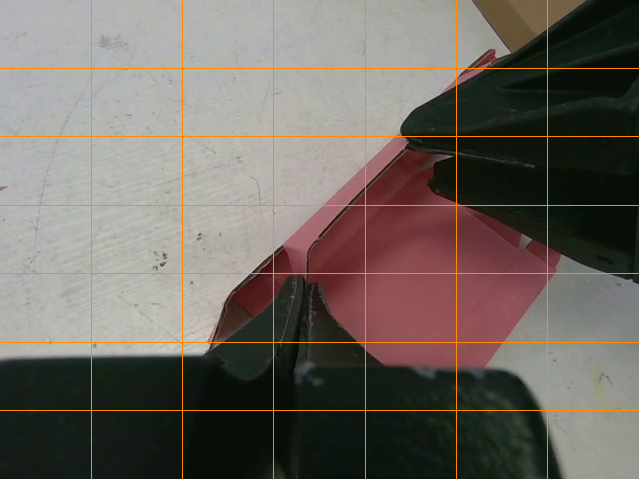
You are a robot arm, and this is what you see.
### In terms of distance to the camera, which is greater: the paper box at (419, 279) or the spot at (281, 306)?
paper box at (419, 279)

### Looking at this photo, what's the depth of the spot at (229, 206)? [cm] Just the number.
24.2

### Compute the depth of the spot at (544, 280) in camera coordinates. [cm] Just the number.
23.3

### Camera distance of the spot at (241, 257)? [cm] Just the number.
23.1

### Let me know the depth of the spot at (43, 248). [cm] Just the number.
22.4

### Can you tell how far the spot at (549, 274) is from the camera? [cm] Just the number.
23.5

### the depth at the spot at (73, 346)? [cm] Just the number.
20.6

